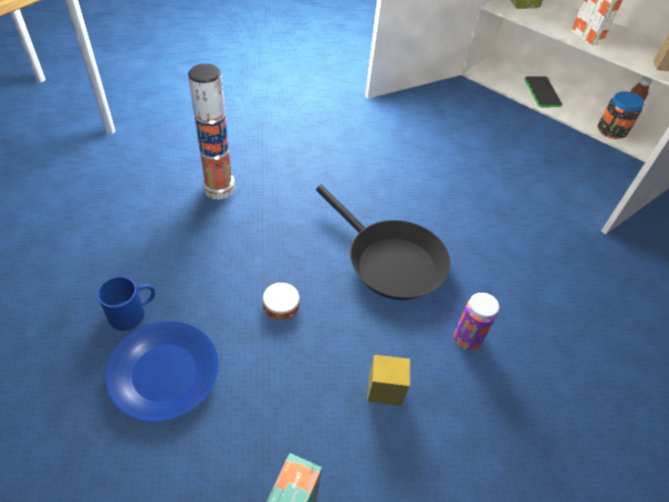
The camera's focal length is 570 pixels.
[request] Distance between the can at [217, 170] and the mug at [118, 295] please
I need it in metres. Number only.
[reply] 0.40
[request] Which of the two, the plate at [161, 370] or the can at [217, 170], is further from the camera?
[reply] can
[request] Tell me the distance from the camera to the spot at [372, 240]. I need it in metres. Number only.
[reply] 1.45
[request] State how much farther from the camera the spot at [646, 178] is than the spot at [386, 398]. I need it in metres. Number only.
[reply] 0.25
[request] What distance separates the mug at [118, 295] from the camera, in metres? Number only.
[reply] 1.27
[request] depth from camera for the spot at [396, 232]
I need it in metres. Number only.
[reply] 1.47
